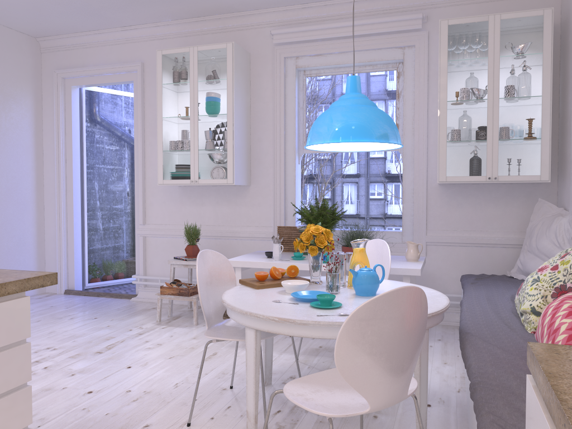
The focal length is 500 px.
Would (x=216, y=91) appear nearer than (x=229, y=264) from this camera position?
No

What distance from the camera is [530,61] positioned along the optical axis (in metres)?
3.77

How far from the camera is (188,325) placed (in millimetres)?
4319

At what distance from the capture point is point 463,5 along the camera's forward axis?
168 inches

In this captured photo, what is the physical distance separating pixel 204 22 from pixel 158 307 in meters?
2.86

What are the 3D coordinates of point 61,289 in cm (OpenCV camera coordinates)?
(-260, 87, 572)

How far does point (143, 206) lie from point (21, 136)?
63.0 inches

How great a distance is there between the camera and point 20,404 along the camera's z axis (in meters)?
1.72

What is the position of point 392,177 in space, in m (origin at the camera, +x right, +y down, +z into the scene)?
(1.67, -0.58, 7.80)

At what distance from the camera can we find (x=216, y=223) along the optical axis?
509 cm

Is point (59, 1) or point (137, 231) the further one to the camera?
point (137, 231)

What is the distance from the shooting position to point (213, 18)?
4.95 meters

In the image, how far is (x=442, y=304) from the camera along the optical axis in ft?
7.50

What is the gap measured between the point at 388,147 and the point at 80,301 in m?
3.88

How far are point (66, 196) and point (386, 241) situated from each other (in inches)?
145

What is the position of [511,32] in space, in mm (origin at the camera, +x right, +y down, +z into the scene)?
(1732, -1397, 3807)

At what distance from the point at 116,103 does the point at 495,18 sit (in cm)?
440

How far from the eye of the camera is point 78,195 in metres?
5.79

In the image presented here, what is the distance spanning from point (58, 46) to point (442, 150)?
4.40m

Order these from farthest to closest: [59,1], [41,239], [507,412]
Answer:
[41,239] → [59,1] → [507,412]

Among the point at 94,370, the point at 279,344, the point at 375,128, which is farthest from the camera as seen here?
the point at 279,344

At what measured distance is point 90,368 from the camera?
3.25m
